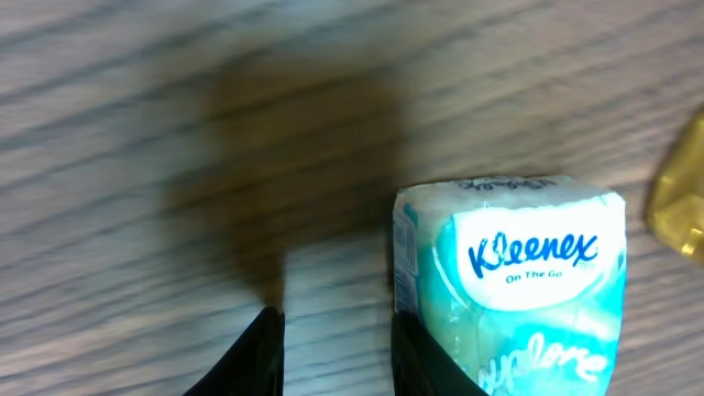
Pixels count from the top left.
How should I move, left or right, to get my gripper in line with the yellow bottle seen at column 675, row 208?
right
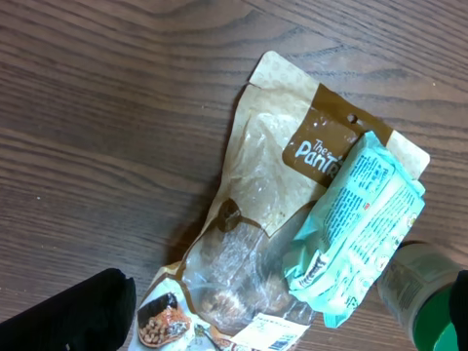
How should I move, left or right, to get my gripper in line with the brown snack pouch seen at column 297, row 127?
right
